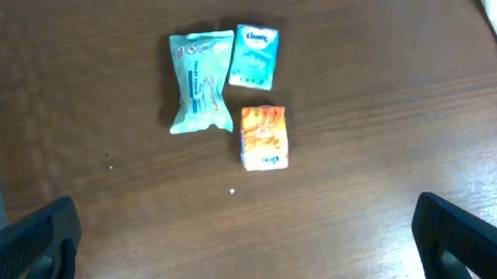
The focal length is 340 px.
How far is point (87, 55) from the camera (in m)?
0.426
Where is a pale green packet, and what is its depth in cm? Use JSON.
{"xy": [200, 50], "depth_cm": 39.5}
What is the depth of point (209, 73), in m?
0.395
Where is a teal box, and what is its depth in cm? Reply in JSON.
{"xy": [255, 46], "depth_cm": 41.1}
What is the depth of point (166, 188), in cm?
41.9
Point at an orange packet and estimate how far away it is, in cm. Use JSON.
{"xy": [263, 119], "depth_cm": 40.6}
